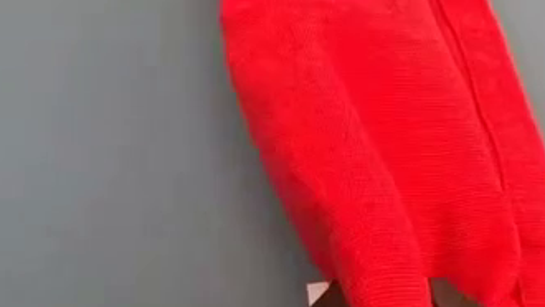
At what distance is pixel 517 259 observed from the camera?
0.370ft

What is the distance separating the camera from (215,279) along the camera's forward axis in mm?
121

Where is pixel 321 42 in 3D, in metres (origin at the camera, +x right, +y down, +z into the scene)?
(0.012, -0.026, 0.128)

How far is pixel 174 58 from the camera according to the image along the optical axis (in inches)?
6.20

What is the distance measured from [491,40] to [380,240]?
0.08m

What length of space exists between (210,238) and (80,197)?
3.3 cm

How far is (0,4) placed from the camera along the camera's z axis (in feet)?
0.56

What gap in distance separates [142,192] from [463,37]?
0.09 metres

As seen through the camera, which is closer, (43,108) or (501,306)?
(501,306)

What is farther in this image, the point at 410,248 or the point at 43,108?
the point at 43,108

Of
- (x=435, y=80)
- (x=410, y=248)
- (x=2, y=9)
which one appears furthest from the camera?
(x=2, y=9)

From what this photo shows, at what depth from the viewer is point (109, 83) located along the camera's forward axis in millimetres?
153

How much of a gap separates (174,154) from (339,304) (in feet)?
0.22

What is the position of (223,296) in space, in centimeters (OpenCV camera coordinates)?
(-1.1, 3.2, 11.9)

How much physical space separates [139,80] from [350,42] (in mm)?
59

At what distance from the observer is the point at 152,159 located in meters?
0.14

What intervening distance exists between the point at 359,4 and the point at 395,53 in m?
0.02

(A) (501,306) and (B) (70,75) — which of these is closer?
(A) (501,306)

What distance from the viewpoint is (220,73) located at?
15.4 centimetres

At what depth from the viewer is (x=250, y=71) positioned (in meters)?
0.12

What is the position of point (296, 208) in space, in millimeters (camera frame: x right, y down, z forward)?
(5, 11, 108)

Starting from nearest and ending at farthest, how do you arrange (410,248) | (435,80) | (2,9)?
1. (410,248)
2. (435,80)
3. (2,9)

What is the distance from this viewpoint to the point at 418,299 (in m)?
0.09
